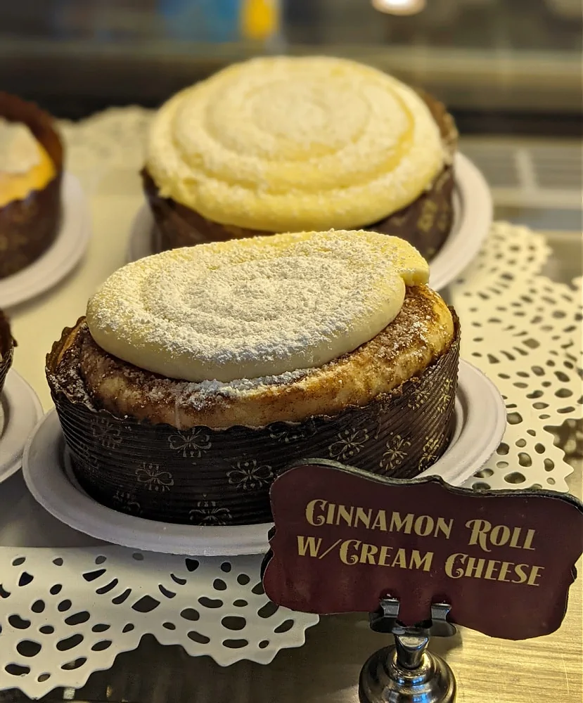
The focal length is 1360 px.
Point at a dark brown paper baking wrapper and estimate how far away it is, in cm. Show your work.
Position in the image: (250, 452)
Edges: (75, 469), (452, 424)
Apparent span = √((452 − 75)² + (469 − 424)²) = 380 px
Physical span ≈ 11.0 cm
Depth = focal length × physical span ÷ apparent span = 1360 × 11.0 ÷ 380 = 39.4 cm
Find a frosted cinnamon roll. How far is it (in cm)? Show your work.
Position in the image: (255, 371)
Edges: (61, 413), (458, 329)
Apparent span = √((458 − 61)² + (413 − 329)²) = 406 px
Physical span ≈ 11.8 cm
Depth = focal length × physical span ÷ apparent span = 1360 × 11.8 ÷ 406 = 39.5 cm
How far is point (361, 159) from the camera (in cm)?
50.6
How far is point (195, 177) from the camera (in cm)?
51.5
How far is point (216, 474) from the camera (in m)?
0.390
